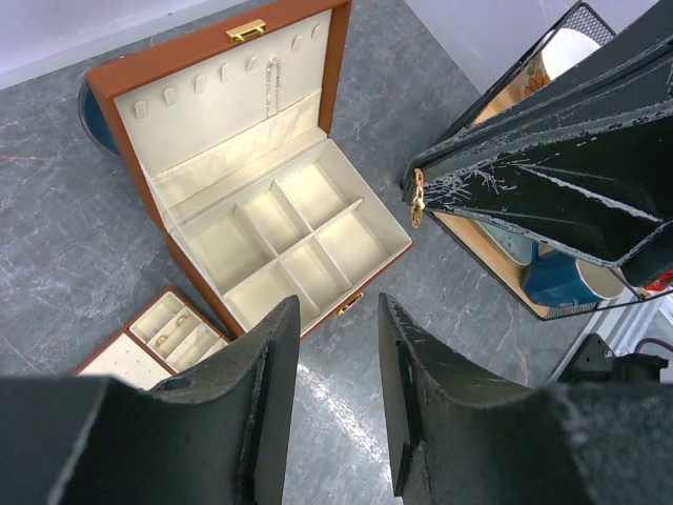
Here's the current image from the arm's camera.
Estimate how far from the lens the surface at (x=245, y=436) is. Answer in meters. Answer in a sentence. The estimated depth of the surface at (x=245, y=436) from the camera is 0.068m.
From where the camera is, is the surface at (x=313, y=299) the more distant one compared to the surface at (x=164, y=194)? Yes
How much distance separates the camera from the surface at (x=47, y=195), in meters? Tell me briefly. The depth at the surface at (x=47, y=195) is 0.438m.
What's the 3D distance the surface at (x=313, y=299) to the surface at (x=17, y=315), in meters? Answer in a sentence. Taking depth into account, the surface at (x=313, y=299) and the surface at (x=17, y=315) are 0.301m apart.
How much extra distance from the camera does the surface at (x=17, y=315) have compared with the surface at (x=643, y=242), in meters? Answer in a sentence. With the surface at (x=643, y=242) set to zero depth, the surface at (x=17, y=315) sits at 0.263m.
